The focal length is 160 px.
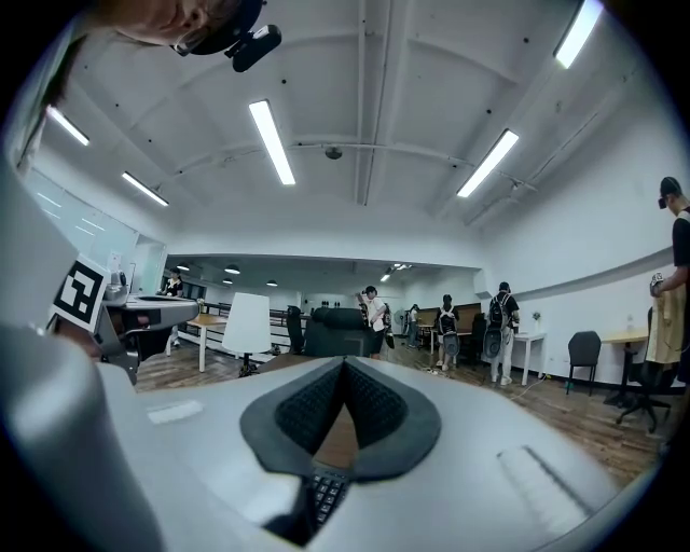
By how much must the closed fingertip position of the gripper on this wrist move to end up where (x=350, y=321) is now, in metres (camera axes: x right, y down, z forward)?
(0.058, 0.338, 1.244)

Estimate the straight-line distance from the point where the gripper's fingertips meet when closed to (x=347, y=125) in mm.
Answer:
2937

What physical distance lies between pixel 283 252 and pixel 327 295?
2.615 meters

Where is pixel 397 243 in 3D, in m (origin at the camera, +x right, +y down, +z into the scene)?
(1.116, -0.700, 3.343)

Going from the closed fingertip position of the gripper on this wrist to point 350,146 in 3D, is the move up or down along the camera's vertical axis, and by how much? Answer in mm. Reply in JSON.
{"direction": "up", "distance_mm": 1676}

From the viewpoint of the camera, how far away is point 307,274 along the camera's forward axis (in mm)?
5706

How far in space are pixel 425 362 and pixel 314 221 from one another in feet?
14.728

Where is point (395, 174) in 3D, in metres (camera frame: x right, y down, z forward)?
(0.949, -1.929, 2.716)

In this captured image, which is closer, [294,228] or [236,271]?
[294,228]

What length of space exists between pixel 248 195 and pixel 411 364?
595.5 centimetres

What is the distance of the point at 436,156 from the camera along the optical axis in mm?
1759

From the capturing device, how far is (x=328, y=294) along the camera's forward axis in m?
5.520

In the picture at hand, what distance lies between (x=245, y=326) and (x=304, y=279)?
17.491 feet

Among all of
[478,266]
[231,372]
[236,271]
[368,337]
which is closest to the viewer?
[368,337]

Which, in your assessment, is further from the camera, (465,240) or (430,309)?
(430,309)

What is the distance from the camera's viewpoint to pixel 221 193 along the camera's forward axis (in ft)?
11.048

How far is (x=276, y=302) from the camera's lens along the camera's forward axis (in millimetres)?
5463

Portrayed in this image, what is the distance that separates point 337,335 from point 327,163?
2921 mm

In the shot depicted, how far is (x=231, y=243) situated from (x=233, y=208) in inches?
39.39

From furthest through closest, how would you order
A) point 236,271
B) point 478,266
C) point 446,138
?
point 236,271 > point 478,266 > point 446,138

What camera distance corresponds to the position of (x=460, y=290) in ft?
14.358

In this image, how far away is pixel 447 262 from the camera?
3.267m

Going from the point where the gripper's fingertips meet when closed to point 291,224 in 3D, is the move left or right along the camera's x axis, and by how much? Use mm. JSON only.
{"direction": "left", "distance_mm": 1171}

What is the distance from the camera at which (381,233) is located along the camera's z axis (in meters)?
3.384

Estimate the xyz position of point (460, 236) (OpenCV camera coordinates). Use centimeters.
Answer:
(279.7, -94.9, 338.9)

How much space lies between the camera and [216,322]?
222.2 centimetres

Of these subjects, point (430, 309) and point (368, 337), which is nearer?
point (368, 337)
